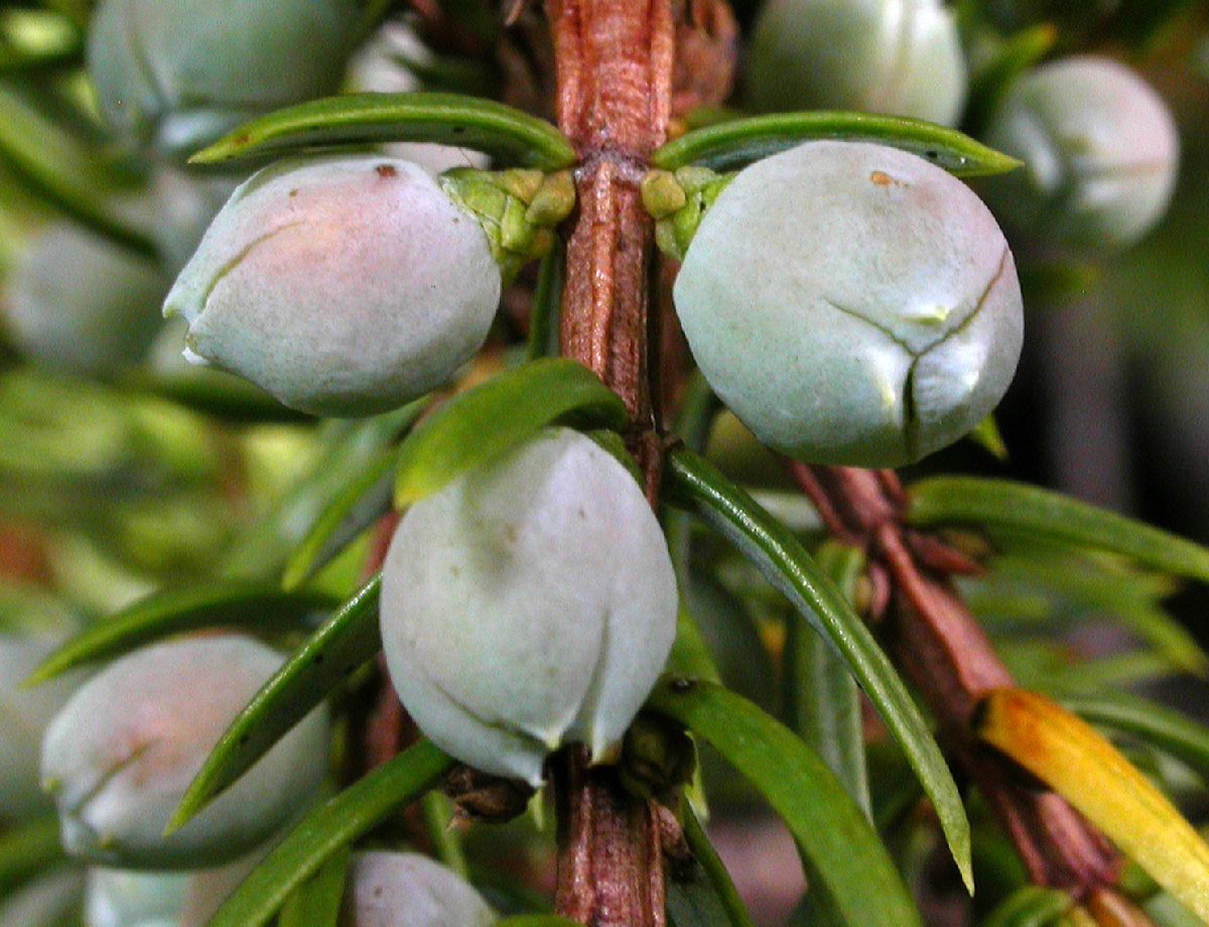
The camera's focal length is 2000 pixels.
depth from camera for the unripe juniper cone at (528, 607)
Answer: around 0.042 metres
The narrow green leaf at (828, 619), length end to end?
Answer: around 0.012 metres
